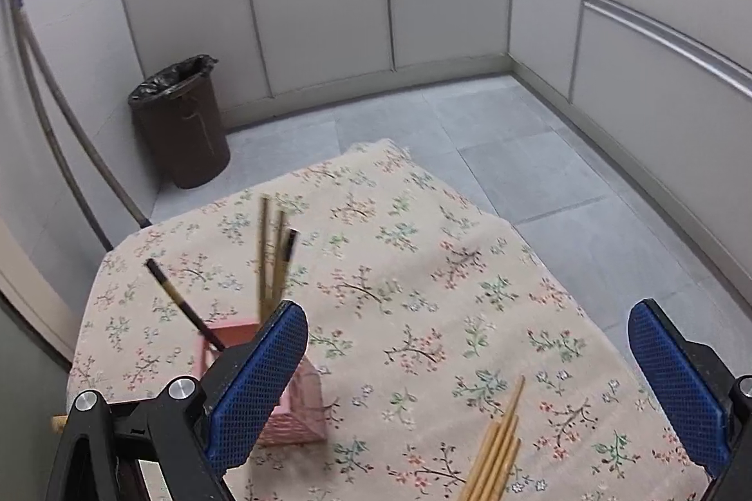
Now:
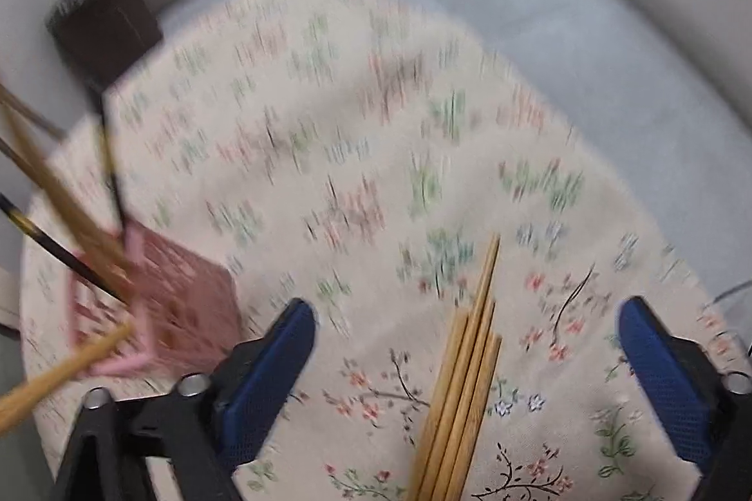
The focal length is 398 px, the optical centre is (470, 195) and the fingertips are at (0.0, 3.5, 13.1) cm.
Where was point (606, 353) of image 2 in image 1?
[593, 456]
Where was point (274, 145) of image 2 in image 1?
[365, 294]
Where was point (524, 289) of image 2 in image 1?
[539, 411]
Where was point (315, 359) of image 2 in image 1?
[385, 444]
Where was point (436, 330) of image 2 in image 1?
[475, 432]
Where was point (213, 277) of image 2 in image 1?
[306, 378]
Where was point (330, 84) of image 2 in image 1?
[410, 254]
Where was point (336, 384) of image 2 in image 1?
[398, 462]
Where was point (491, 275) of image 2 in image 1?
[517, 399]
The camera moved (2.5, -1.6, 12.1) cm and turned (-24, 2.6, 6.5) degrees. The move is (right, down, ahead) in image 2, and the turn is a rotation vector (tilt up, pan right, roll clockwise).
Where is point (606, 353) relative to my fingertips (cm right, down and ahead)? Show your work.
In image 1: (593, 456)
Lens distortion: too large to triangulate
Estimated depth: about 20.9 cm
Right of the camera: about 8.0 cm
Down from the camera: about 9.2 cm
Offset = (right, down, depth) - fingertips = (8.0, 9.2, 20.9) - (0.0, 3.5, 13.1) = (8.0, 5.7, 7.8) cm
Would closing now pinch that exact spot? no
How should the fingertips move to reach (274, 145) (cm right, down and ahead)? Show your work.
In image 1: (365, 294)
Lens distortion: too large to triangulate
Estimated depth: about 27.0 cm
Right of the camera: about -14.6 cm
Down from the camera: about -3.7 cm
Offset = (right, down, depth) - fingertips = (-14.6, -3.7, 27.0) - (0.0, 3.5, 13.1) = (-14.6, -7.2, 13.9) cm
Would closing now pinch that exact spot? no
